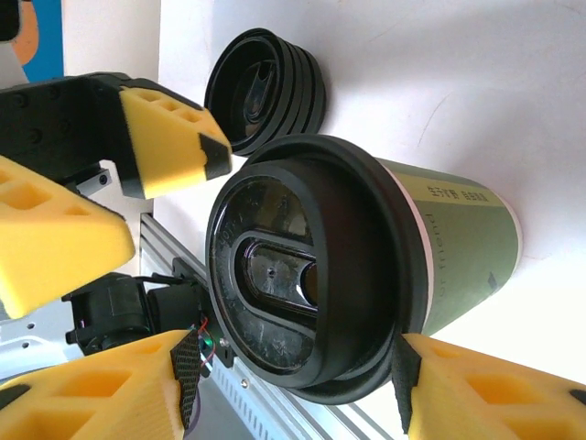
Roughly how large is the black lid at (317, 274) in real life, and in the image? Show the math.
Physical span ≈ 8.2 cm
Edge pixels: (299, 134), (335, 403)
Span in pixels = √((335 - 299)² + (403 - 134)²) = 271 px
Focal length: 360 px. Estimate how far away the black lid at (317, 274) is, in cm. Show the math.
Distance from the camera = focal length × physical span / span in pixels = 360 × 8.2 / 271 = 10.9 cm
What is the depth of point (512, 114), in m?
0.168
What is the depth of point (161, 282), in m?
0.492
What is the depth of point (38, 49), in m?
0.550
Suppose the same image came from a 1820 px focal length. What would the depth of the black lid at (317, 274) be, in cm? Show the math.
Distance from the camera = focal length × physical span / span in pixels = 1820 × 8.2 / 271 = 55.1 cm
